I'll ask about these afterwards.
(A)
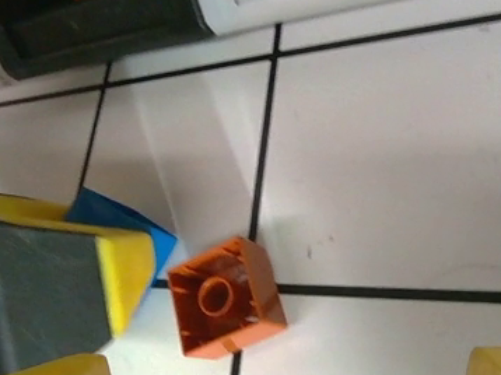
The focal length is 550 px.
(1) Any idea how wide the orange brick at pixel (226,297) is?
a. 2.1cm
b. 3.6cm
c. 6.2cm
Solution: b
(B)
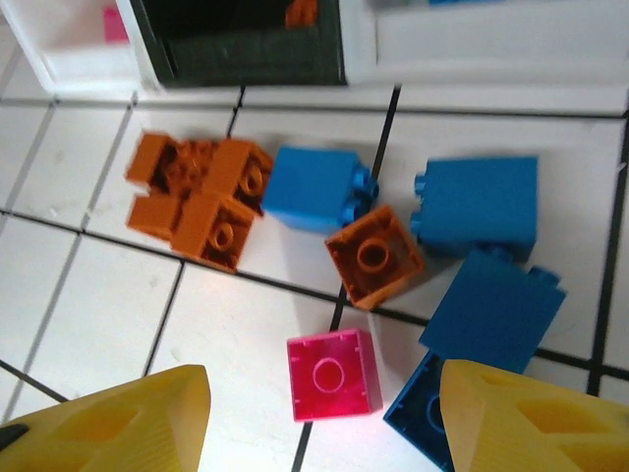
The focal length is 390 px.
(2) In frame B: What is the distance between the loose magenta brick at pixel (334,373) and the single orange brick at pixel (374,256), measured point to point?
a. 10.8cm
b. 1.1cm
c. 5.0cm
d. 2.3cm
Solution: c
